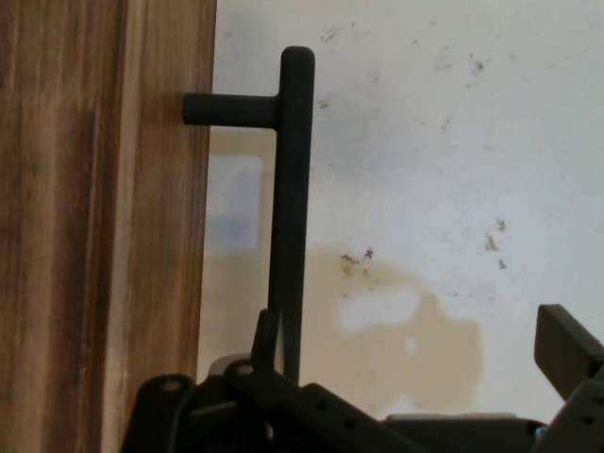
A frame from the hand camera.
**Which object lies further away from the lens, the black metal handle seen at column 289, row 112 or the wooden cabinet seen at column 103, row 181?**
black metal handle

